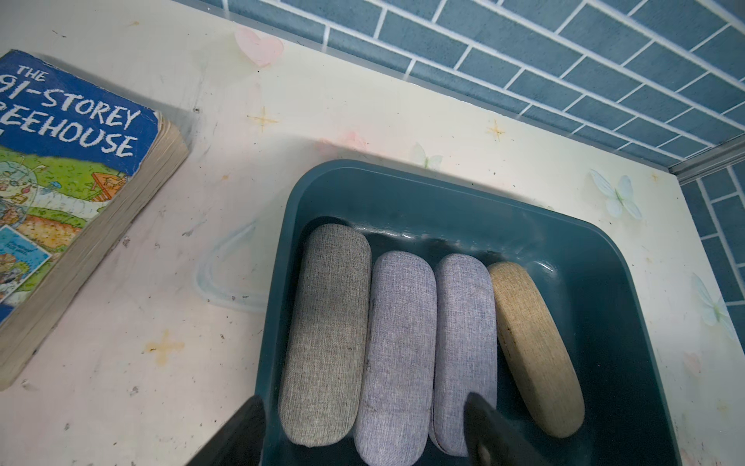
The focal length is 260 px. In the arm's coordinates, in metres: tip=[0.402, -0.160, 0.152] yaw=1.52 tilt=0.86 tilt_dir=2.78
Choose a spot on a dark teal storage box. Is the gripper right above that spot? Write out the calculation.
Dark teal storage box: at (428, 217)
Where the gripper would land: (317, 372)
Error right in the picture ≈ 0.105 m
Error up in the picture ≈ 0.130 m
Picture right, in the arm's axes = (cos(yaw), sin(yaw)) = (cos(1.52), sin(1.52)) = (0.051, 0.999)
Picture up, in the arm's axes = (-sin(yaw), cos(yaw)) = (-0.999, 0.051)
Move = error right × picture right + error up × picture up = 0.105 × (0.051, 0.999) + 0.130 × (-0.999, 0.051) = (-0.125, 0.112) m
Goal = tip + move = (0.402, -0.160) + (-0.125, 0.112) = (0.277, -0.048) m
Distance to move = √((-0.125)² + 0.112²) = 0.168 m
Lined up (within 0.02 m)? 0.168 ≥ 0.02, so no
